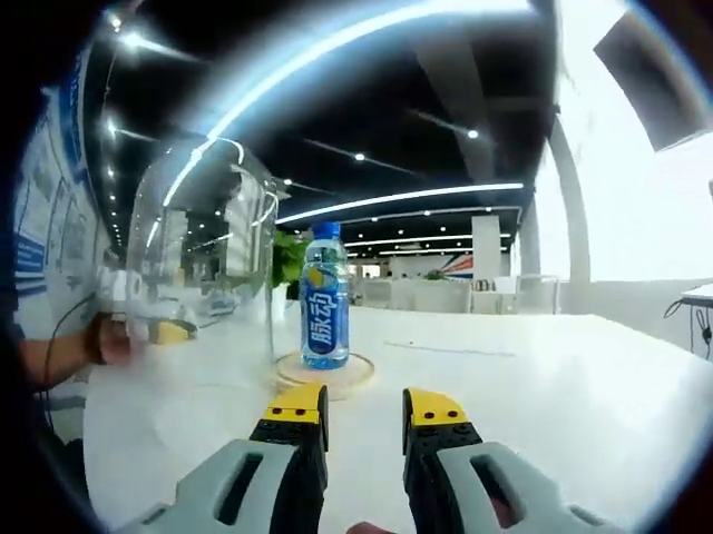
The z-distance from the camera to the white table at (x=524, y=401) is 0.20m.
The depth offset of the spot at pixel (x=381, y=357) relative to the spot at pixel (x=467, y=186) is -3.43m.
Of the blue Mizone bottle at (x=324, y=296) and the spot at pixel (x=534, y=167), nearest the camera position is the blue Mizone bottle at (x=324, y=296).
